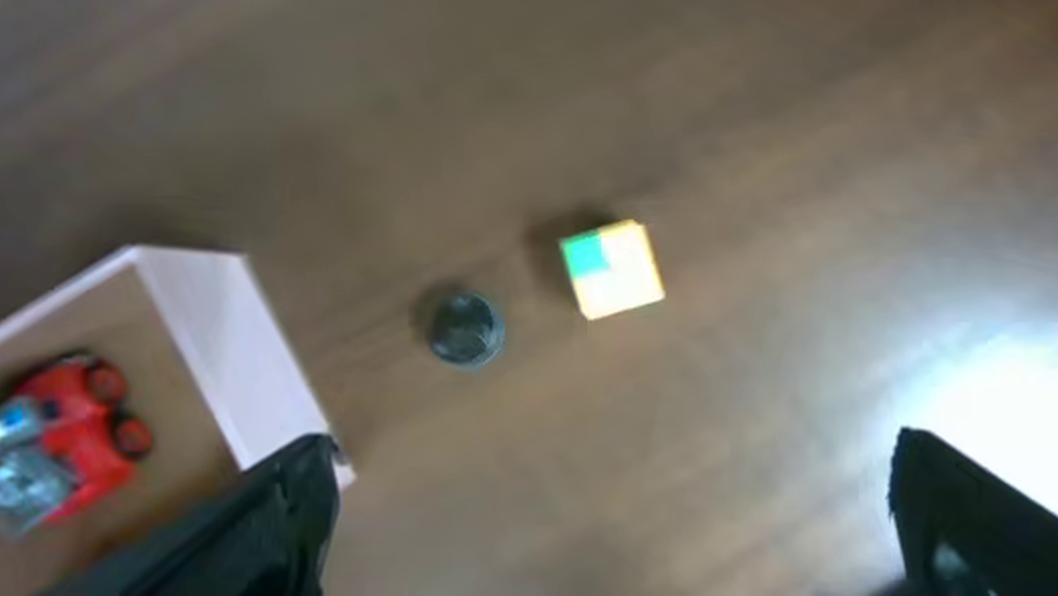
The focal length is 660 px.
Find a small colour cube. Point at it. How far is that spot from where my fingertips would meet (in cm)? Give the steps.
Where the fingertips would meet: pixel (594, 471), depth ~ 9.5 cm
Small colour cube: pixel (608, 254), depth ~ 41.2 cm
Ahead = object depth - fingertip depth = 41.2 - 9.5 = 31.7 cm
Right of the fingertips ~ 0.8 cm
Down from the fingertips ~ -2.0 cm
Straight-line distance = sqrt(ahead**2 + right**2 + down**2) = sqrt(31.7**2 + 0.8**2 + (-2.0)**2) = 31.8 cm
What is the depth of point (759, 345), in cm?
44.9
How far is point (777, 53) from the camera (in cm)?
46.6
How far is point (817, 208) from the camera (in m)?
0.45
